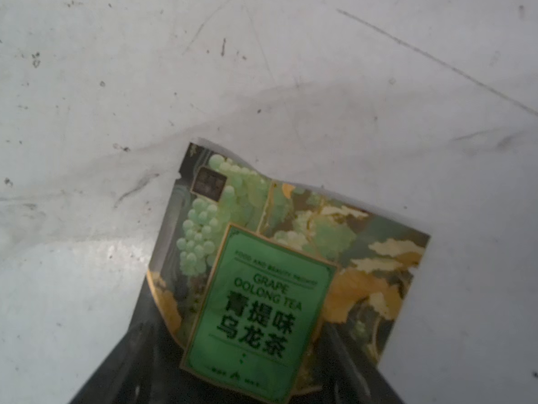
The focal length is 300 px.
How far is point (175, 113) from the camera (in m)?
0.103
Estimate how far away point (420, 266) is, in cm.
9.1
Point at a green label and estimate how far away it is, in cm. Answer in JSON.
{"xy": [267, 282], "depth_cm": 9.4}
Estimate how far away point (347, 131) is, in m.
0.095
